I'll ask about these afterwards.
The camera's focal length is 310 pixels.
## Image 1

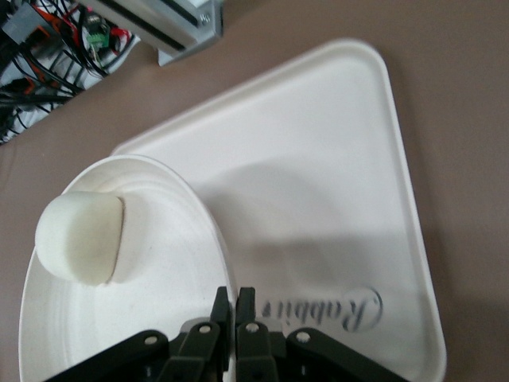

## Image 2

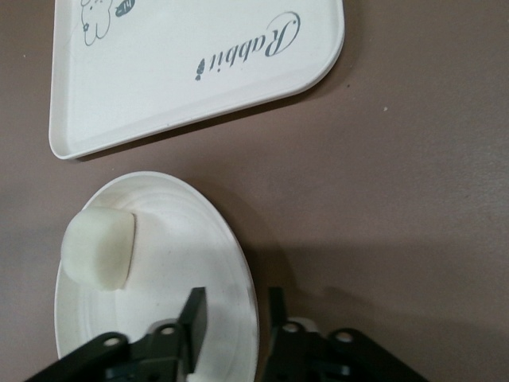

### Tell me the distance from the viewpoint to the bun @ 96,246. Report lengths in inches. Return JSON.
{"answer_in": 8.4}

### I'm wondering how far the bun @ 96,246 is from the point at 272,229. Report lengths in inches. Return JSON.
{"answer_in": 4.9}

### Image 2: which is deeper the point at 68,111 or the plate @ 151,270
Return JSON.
{"answer": "point at 68,111"}

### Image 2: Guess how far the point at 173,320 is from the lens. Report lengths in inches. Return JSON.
{"answer_in": 4.9}

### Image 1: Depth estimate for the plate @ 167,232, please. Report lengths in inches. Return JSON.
{"answer_in": 8.0}

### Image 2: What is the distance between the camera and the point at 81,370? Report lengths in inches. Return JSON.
{"answer_in": 3.7}

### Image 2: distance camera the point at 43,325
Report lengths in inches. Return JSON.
{"answer_in": 12.1}

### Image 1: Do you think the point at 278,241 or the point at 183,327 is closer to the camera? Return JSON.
{"answer": "point at 183,327"}

